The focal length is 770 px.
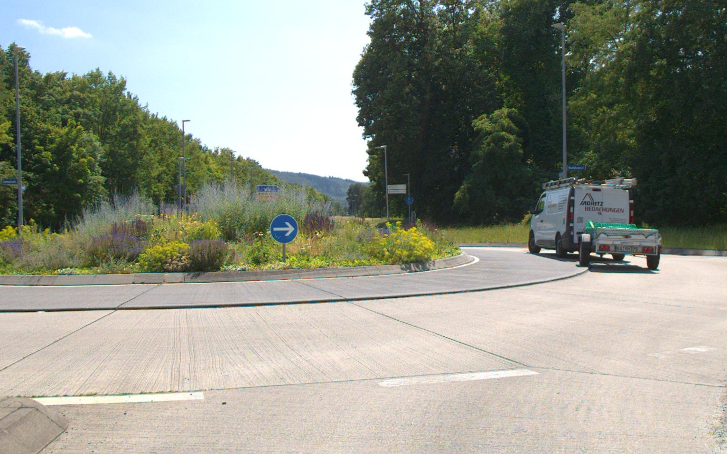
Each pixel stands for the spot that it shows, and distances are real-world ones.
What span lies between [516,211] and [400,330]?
156 ft

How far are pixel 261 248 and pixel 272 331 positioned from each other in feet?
21.3

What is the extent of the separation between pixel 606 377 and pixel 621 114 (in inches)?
1584

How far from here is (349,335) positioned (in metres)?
9.20

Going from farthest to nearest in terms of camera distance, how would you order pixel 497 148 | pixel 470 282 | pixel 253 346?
pixel 497 148 > pixel 470 282 > pixel 253 346

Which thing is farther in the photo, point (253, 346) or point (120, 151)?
point (120, 151)

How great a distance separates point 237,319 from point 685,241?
2157 centimetres

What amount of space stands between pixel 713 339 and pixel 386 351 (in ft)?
12.4

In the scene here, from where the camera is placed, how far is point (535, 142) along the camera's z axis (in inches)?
2399

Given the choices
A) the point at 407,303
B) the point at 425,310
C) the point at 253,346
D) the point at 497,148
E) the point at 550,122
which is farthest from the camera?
the point at 550,122

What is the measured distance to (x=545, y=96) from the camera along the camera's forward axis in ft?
198

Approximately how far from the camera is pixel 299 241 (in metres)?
18.1

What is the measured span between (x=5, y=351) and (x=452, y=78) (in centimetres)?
5488

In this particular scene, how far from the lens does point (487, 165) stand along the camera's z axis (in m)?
54.8

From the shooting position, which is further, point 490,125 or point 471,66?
point 471,66

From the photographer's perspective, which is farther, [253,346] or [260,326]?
[260,326]

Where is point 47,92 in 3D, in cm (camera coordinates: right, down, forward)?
(-2833, -1150, 6904)

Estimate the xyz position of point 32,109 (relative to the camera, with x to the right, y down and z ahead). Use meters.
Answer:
(-26.52, -8.95, 61.75)

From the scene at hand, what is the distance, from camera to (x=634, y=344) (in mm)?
8544

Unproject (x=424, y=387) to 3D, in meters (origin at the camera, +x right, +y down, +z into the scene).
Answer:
(0.52, 1.31, 6.58)

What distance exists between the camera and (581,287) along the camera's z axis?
13.7 meters

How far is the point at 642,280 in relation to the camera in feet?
49.4

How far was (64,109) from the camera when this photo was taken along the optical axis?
223 feet
